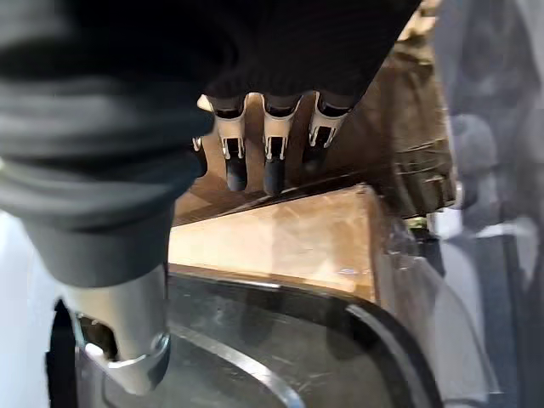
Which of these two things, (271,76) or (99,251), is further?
(271,76)

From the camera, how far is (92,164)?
0.044m

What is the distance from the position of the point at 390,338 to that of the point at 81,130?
109 mm

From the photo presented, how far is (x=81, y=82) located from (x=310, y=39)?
0.047m

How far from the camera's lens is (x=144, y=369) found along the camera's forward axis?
7.3 centimetres

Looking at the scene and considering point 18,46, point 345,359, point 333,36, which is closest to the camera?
point 18,46

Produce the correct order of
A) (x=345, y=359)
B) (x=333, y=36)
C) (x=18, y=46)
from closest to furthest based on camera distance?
(x=18, y=46) < (x=333, y=36) < (x=345, y=359)

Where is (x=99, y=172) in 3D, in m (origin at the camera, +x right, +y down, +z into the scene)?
(-0.027, -0.008, 0.046)

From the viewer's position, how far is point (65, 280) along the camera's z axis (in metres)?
0.054

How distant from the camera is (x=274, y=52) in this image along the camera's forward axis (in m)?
0.063

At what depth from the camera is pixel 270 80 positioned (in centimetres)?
7.4

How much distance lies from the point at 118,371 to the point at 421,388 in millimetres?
94

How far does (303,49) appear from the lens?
0.208 feet

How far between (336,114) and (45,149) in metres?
0.105

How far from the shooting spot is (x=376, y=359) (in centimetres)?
9.7

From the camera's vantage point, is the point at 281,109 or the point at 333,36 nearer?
the point at 333,36

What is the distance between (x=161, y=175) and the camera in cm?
5.1

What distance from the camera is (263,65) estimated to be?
0.219 ft

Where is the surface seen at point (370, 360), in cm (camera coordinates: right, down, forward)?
(4.1, 5.3, 9.9)

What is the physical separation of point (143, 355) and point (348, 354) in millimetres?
75

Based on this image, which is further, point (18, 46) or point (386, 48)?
point (386, 48)

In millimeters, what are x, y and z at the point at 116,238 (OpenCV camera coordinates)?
(-27, 4, 51)

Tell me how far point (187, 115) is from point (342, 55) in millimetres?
43
